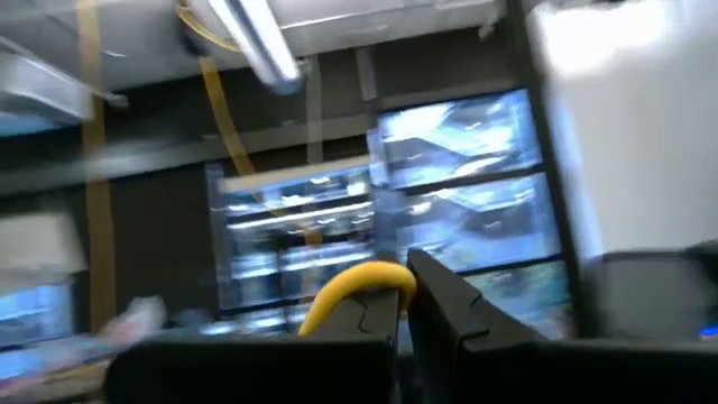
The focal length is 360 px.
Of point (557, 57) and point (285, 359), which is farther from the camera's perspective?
point (557, 57)

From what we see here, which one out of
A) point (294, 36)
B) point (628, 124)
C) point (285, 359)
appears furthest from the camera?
point (294, 36)

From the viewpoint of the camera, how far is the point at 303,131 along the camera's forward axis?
9.687 feet

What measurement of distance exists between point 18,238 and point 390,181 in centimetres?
307.9

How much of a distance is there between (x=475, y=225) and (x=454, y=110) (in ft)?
3.04

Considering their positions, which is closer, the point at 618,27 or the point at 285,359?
the point at 285,359

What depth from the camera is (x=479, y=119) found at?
288.6 cm

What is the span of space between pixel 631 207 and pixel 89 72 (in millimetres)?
4064

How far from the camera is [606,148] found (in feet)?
8.16

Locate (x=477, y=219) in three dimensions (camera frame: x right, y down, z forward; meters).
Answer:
(0.877, 0.106, 2.774)

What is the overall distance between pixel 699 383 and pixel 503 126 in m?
3.10

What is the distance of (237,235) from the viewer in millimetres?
2889

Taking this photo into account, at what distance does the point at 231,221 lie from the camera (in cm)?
290.3

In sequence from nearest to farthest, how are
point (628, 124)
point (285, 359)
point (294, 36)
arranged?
point (285, 359)
point (628, 124)
point (294, 36)

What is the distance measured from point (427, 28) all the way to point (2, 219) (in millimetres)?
3838

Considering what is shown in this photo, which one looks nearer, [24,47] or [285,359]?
[285,359]

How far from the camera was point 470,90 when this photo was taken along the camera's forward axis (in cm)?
292.9

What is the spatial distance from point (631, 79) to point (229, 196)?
10.133 ft

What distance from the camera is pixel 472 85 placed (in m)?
2.94

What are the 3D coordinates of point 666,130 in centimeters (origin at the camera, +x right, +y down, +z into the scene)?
(204.8, -50.3, 241.5)

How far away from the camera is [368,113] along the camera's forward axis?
9.662 ft

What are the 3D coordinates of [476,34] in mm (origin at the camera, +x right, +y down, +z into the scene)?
(949, -1429, 3012)

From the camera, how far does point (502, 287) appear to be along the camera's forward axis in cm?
266.5
